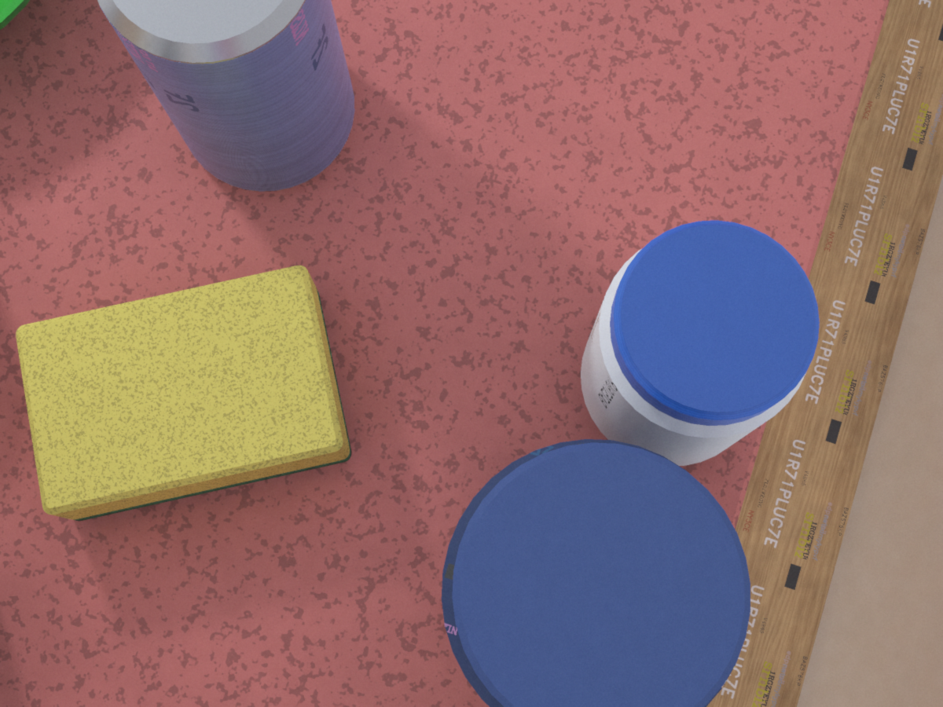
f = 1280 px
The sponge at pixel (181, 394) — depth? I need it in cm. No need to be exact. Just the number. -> 43
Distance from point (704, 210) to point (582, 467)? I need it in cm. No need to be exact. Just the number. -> 17
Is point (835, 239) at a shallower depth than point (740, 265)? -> No
